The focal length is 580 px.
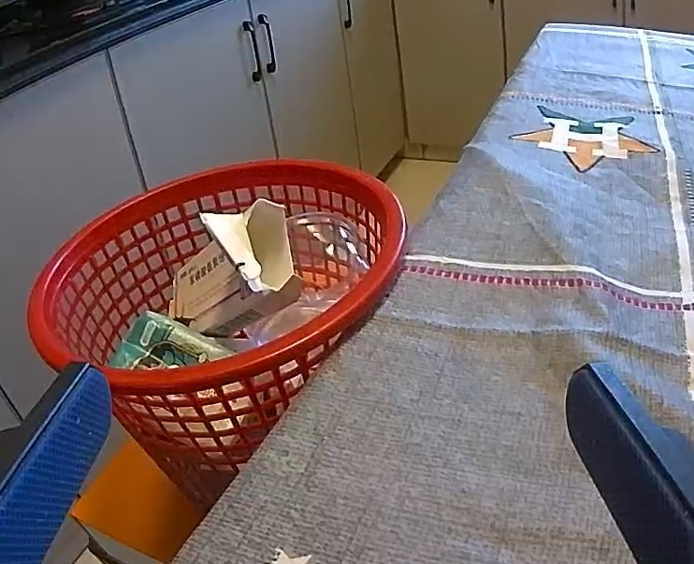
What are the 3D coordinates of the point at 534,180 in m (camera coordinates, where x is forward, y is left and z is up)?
(0.317, -0.109, 0.057)

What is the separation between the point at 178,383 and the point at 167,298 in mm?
190

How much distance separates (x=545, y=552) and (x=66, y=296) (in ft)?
0.913

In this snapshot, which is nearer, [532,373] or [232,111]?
[532,373]

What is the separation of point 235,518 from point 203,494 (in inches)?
5.88

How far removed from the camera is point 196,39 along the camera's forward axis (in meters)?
0.932

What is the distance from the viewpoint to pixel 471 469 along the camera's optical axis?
180mm

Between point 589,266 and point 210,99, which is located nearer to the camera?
point 589,266

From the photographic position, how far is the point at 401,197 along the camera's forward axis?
1.765 metres

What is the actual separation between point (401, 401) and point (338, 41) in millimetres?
1364

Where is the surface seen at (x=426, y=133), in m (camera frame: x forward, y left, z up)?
(1.896, -0.271, 0.502)

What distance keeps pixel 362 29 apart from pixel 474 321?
145.9cm

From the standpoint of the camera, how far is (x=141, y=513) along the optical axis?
0.369 metres

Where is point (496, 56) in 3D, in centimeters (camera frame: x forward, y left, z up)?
(162.1, -46.2, 68.0)

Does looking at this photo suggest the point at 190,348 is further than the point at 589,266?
Yes

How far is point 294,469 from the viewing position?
0.188 meters

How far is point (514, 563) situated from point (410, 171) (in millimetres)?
1812

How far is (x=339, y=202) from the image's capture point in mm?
347

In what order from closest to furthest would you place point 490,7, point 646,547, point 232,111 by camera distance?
point 646,547 → point 232,111 → point 490,7

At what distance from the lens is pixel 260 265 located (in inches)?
11.25

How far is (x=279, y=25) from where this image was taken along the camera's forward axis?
1.152 meters

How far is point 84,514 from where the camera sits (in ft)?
1.215

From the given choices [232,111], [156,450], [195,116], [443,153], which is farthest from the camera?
[443,153]
